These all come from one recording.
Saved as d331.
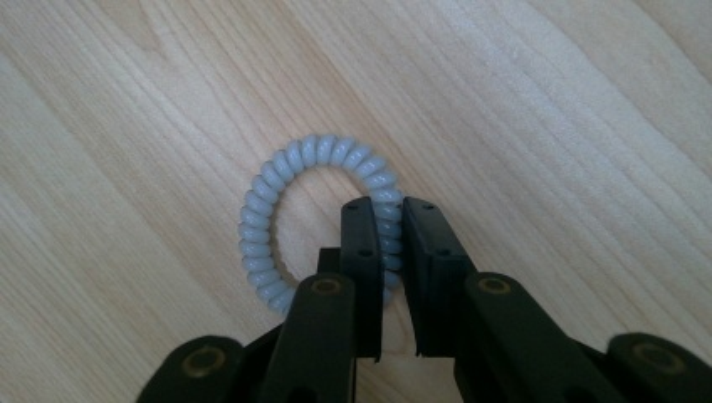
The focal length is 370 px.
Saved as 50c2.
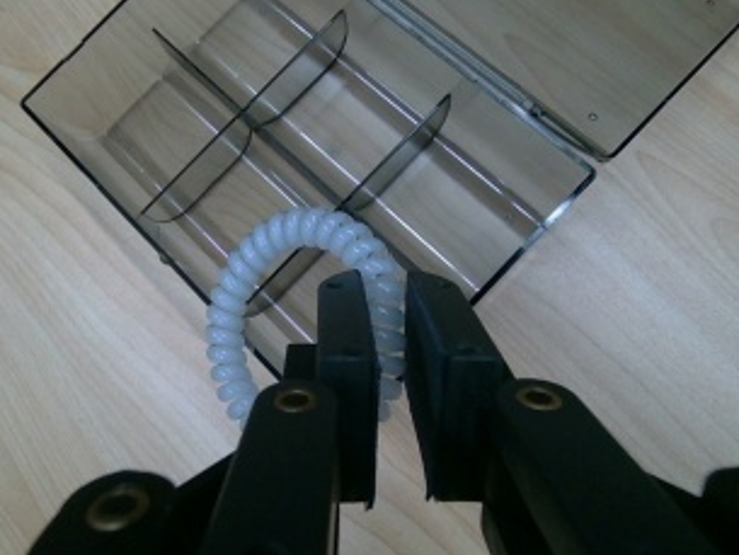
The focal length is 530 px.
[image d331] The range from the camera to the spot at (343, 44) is 10.7 centimeters.
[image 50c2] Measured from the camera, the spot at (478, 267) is 22.0 centimeters away.
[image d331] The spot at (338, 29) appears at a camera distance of 10.7 centimeters.
